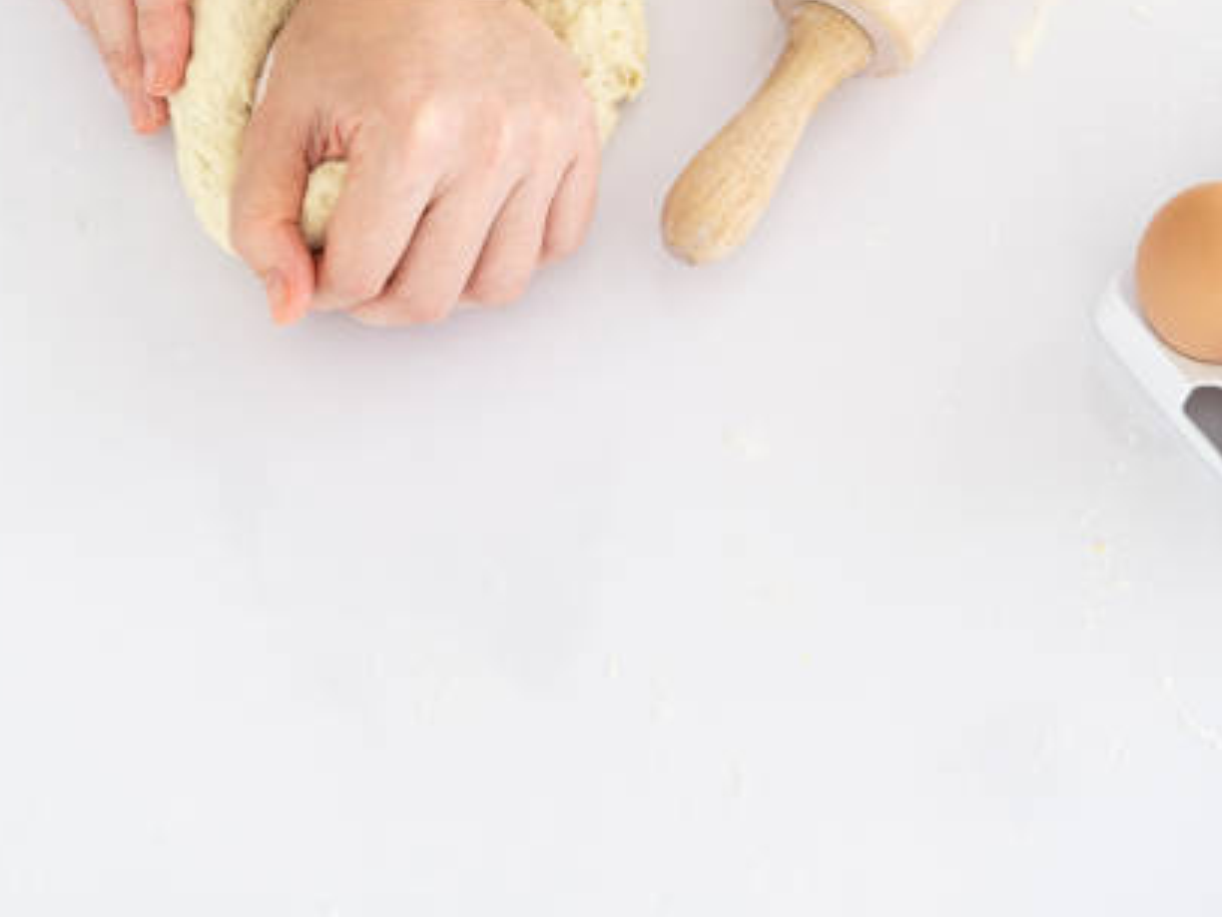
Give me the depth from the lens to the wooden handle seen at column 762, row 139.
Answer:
It's about 79.2 cm away.
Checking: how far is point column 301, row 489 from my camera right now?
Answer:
The depth is 79.7 cm.
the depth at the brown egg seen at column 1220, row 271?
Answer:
That's 72.4 cm.
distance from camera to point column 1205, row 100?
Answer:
About 82.1 cm.
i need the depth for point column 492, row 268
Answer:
78.7 cm or so.
